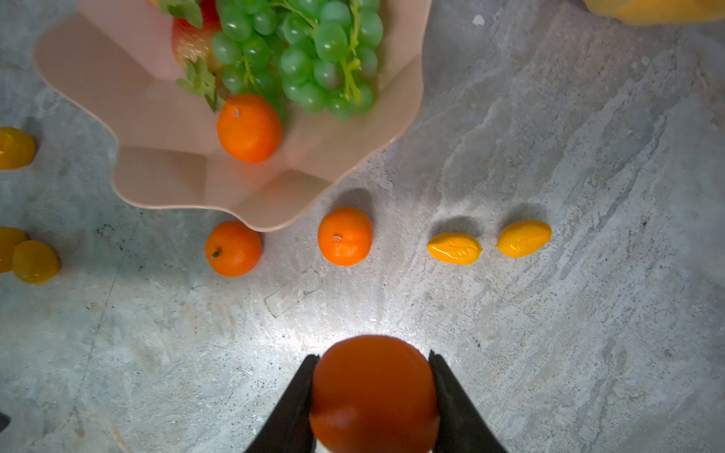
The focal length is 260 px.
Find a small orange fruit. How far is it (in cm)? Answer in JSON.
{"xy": [232, 247], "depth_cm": 19.3}
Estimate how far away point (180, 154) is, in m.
0.183
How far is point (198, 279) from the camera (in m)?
0.230
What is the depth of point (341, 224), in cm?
18.3
